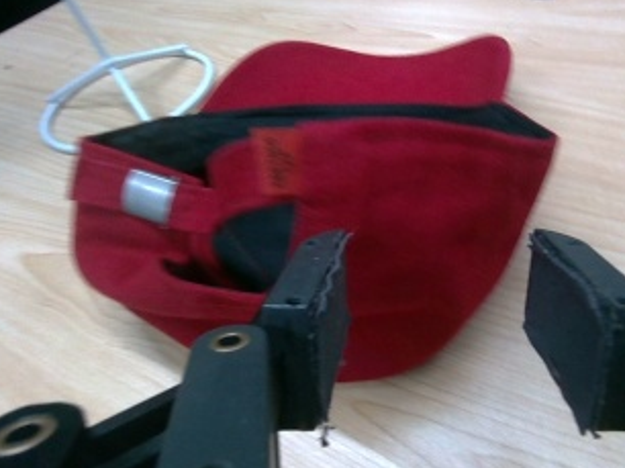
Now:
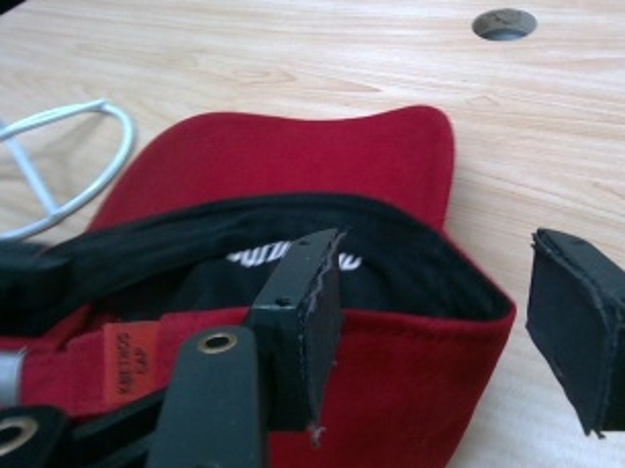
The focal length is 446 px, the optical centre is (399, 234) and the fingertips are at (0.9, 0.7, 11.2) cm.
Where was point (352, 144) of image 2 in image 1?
[416, 70]
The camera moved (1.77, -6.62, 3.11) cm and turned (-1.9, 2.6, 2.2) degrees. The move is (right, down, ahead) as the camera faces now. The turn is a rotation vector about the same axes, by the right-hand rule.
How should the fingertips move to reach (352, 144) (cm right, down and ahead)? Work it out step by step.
Match in image 1: (416, 70)
Lens distortion: small
Corrected for the turn = (416, 70) rotated by (1.9, -2.6, -2.2) degrees = (389, 53)
Disparity in y = 53 - 144 = -91 px
Pixels from centre = 53 - 234 = -181 px
Depth = (focal length * move down - pixels from centre * move ahead) / disparity = (446 * (-6.62) - (-181) * 3.11) / (-91) = (-2952.52 - (-562.91)) / (-91) = -2389.61 / (-91) = 26.3 cm
Right of the camera = (x - centre x) * depth / focal length = (352 - 399) * 26.3 / 446 = -2.8 cm
Down from the camera = (y - centre y) * depth / focal length = (144 - 234) * 26.3 / 446 = -5.3 cm
From the fingertips = (right, down, depth) - fingertips = (-2.8, -5.3, 26.3) - (0.9, 0.7, 11.2) = (-3.7, -6.0, 15.1) cm
Between the fingers? no
